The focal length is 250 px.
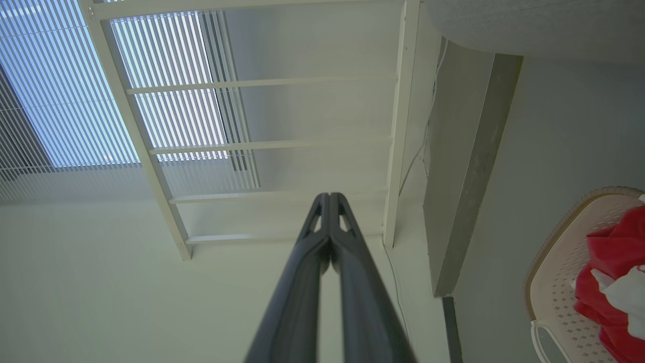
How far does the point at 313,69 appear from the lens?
2.854ft

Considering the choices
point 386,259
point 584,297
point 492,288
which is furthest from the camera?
point 386,259

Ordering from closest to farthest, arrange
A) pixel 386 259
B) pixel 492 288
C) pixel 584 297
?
pixel 584 297, pixel 492 288, pixel 386 259

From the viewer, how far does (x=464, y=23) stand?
10.84 inches

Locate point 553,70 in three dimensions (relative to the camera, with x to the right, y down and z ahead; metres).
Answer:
(0.465, -0.222, 0.483)

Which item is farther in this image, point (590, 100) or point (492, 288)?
point (492, 288)

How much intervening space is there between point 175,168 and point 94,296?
644 mm

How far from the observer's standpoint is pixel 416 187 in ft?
3.486

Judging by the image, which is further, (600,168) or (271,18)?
(271,18)

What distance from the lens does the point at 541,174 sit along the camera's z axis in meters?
0.533

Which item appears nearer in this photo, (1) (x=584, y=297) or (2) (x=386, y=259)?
(1) (x=584, y=297)

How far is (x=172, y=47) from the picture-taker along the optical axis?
742 mm

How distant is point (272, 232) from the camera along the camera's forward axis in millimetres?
1030

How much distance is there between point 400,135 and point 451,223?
33.4 cm

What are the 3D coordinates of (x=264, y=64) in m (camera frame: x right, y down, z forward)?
(-0.206, -0.399, 0.853)

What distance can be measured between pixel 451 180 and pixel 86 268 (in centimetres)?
152.4

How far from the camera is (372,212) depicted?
1041 millimetres

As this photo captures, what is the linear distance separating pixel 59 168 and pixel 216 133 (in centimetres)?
91.4

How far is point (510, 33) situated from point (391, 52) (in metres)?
0.697

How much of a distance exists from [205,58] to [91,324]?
3.745 feet

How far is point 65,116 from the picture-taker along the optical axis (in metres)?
1.009

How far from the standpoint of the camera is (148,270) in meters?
1.024

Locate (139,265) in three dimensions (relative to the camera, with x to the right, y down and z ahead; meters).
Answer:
(-0.793, 0.369, 1.034)
